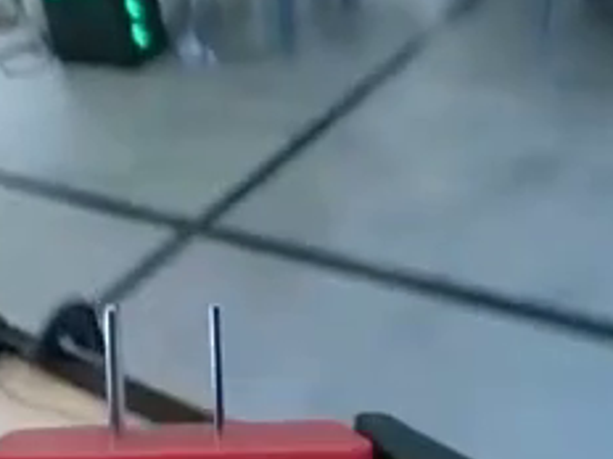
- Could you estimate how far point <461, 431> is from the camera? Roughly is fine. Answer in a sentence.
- In camera coordinates, point <461, 431> has a depth of 180 cm.
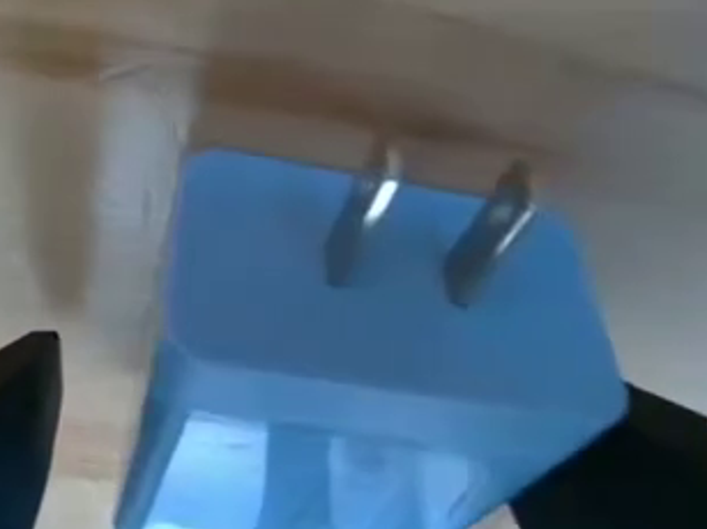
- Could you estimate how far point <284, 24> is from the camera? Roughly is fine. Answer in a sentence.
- In camera coordinates, point <284, 24> has a depth of 8 cm.
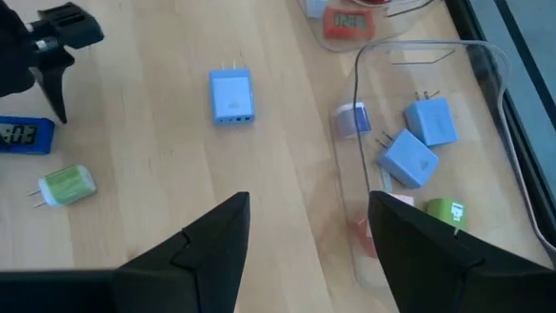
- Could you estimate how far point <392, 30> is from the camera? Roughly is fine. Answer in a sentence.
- In camera coordinates, point <392, 30> has a depth of 42 cm.
